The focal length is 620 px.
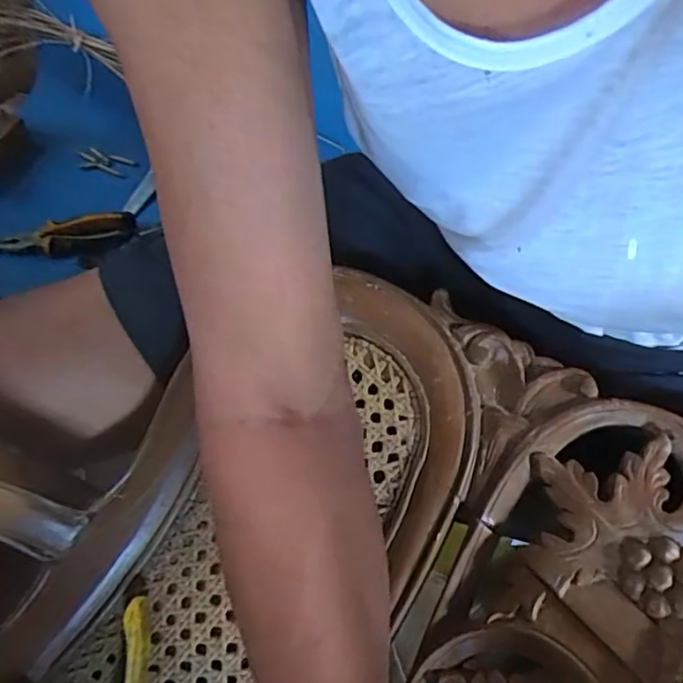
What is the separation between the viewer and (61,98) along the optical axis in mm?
891

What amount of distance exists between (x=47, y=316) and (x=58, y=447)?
0.09m

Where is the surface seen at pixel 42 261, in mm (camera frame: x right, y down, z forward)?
(-342, -89, 755)

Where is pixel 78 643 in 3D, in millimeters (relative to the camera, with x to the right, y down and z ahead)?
(-163, 189, 386)

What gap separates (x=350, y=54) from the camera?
225 mm

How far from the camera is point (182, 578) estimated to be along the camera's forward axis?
0.39 meters

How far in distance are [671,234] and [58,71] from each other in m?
0.88

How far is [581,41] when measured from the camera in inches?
7.90

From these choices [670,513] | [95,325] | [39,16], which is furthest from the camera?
[39,16]

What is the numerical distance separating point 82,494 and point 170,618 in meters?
0.11

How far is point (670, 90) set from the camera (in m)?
0.20

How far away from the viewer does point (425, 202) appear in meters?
0.35

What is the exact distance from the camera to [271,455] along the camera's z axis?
282mm

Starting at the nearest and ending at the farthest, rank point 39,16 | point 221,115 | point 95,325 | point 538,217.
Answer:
point 221,115 < point 538,217 < point 95,325 < point 39,16

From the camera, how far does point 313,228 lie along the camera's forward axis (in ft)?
0.88

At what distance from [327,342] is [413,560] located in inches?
6.37

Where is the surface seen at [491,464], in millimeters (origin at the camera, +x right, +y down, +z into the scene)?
(95, 78, 379)

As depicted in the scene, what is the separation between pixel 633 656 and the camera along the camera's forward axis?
0.31 meters

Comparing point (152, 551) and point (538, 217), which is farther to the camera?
point (152, 551)

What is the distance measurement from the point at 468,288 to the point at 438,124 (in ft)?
0.60

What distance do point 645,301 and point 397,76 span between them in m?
0.18

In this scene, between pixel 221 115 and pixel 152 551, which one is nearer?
pixel 221 115

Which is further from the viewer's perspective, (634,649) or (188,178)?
(634,649)
